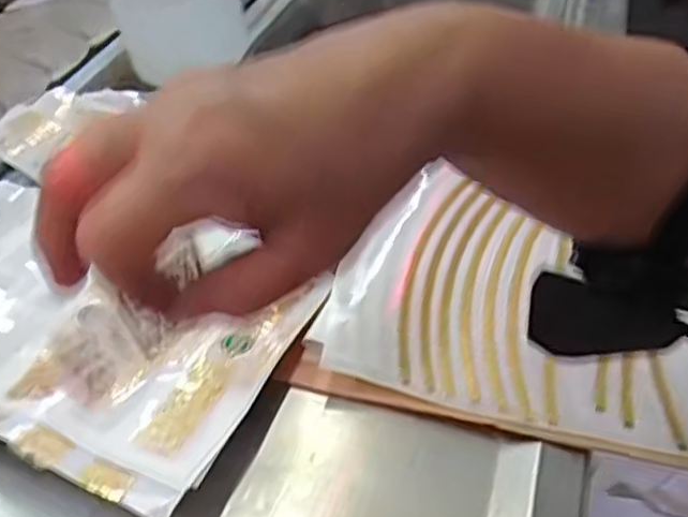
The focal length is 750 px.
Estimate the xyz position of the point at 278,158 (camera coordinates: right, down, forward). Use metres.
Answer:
(-0.018, -0.027, 0.206)

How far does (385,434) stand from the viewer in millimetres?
412

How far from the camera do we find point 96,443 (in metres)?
0.383

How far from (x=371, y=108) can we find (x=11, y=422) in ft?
0.967

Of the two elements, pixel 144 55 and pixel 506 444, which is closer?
pixel 506 444

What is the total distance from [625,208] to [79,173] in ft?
0.630

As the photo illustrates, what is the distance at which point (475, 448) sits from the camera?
40.3 centimetres

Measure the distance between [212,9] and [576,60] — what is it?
56.0 centimetres

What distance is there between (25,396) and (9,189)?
23.8 centimetres

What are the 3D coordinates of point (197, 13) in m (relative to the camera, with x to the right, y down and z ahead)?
(-0.144, -0.239, 0.728)

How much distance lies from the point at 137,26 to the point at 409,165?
22.76 inches

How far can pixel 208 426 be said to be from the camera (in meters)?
0.381

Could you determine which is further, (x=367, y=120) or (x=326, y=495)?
(x=326, y=495)

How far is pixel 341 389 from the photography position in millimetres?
432

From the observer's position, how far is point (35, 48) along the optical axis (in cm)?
78.0

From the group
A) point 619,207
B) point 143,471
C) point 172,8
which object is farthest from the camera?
point 172,8

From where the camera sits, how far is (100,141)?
8.93 inches

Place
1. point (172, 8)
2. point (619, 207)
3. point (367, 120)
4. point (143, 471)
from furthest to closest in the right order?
1. point (172, 8)
2. point (143, 471)
3. point (619, 207)
4. point (367, 120)

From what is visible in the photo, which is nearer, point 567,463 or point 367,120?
point 367,120

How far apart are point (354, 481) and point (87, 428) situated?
5.74 inches

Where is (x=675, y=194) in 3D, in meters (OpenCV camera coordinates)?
(0.118, -0.022, 0.280)

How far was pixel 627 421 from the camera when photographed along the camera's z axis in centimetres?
39.5

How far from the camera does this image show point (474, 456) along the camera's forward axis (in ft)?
1.311
